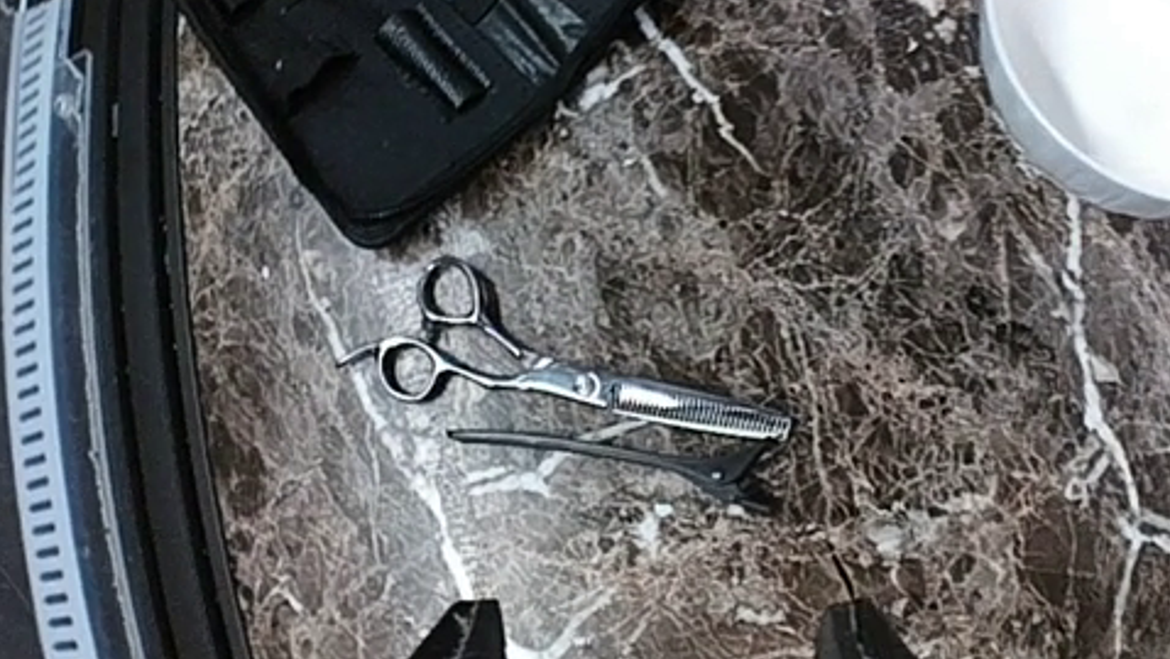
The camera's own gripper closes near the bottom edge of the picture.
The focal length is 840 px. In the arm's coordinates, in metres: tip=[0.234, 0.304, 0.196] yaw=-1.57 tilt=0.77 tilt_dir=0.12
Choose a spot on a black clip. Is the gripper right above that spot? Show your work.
Black clip: pixel (632, 456)
Spot straight below the gripper: (724, 541)
Error right in the image: about -0.030 m
Error up in the image: about 0.029 m
Image right, in the arm's axes = (cos(yaw), sin(yaw)) = (cos(-1.57), sin(-1.57)) = (0.001, -1.000)
Image up, in the arm's axes = (-sin(yaw), cos(yaw)) = (1.000, 0.001)
Move = error right * image right + error up * image up = -0.030 * (0.001, -1.000) + 0.029 * (1.000, 0.001) = (0.029, 0.030) m
Target = tip + move = (0.234, 0.304) + (0.029, 0.030) = (0.263, 0.334) m
Length of the move = sqrt(0.029^2 + 0.030^2) = 0.042 m
Lined up (within 0.02 m)? 0.042 >= 0.02, so no
